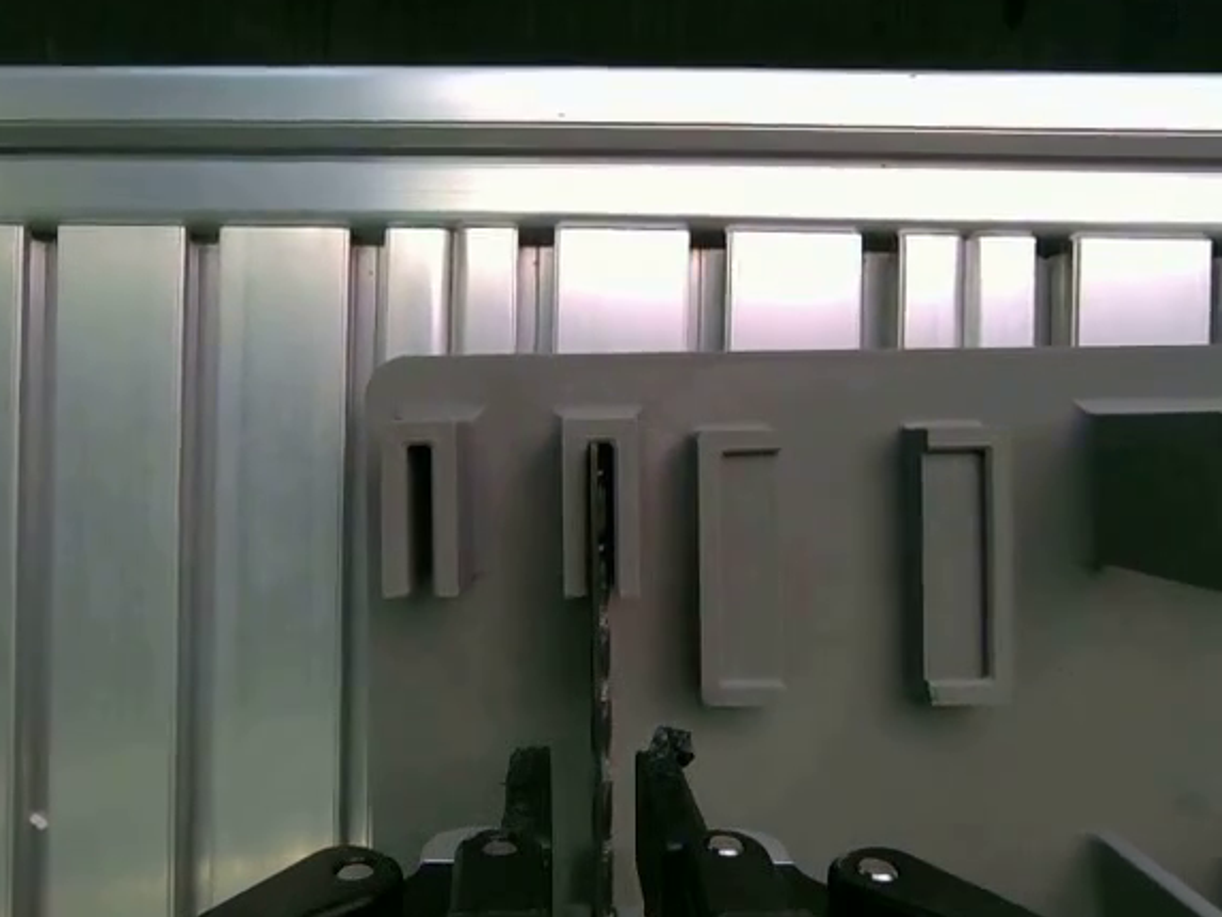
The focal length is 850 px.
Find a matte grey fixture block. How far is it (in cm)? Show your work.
Position in the image: (1159, 451)
Endpoints: (1152, 404), (1152, 574)
Span in pixels = 574 - 404 = 170 px
Physical span ≈ 3.4 cm
Distance from the camera = focal length * physical span / span in pixels = 850 * 3.4 / 170 = 17.0 cm
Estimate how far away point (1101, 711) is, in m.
0.185
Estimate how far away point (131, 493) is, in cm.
19.9
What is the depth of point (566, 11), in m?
1.005
